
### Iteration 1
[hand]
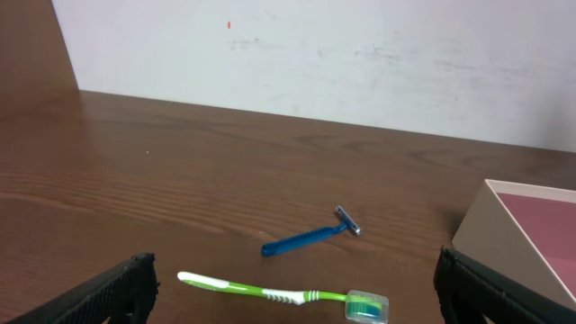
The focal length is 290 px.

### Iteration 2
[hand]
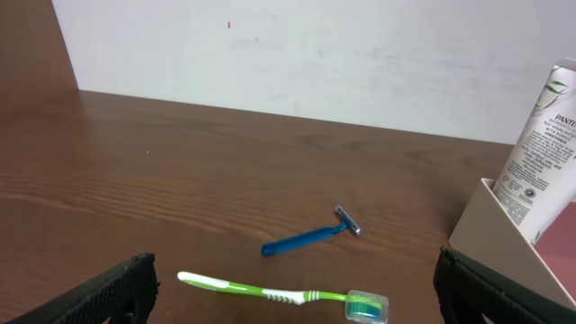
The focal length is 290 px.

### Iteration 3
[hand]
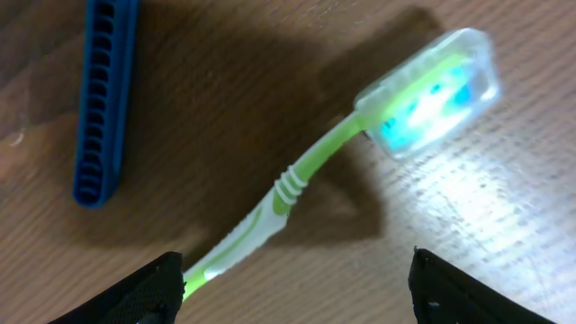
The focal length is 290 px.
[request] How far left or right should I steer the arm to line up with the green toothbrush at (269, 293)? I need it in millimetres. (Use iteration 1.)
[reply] left by 17
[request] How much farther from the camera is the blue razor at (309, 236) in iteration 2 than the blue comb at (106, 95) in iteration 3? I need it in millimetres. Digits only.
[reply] 239
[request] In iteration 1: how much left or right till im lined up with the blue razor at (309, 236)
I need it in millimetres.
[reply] right by 24
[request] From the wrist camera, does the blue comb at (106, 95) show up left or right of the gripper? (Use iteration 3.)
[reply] left
